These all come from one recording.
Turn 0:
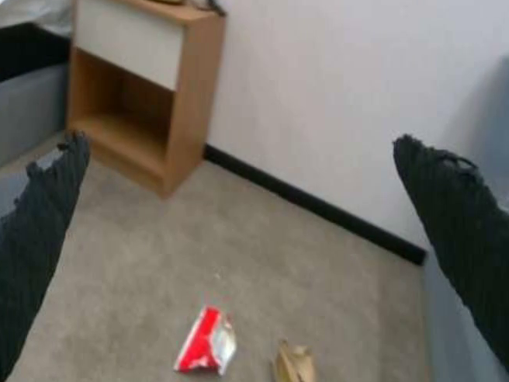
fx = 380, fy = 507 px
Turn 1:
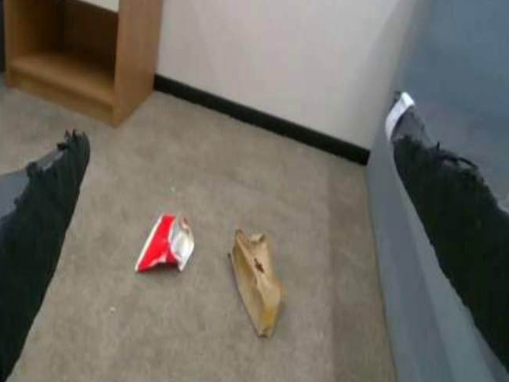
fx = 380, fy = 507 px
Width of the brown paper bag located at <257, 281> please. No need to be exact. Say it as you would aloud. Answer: eight centimetres
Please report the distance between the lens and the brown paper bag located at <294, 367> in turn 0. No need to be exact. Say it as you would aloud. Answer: seventy-seven centimetres
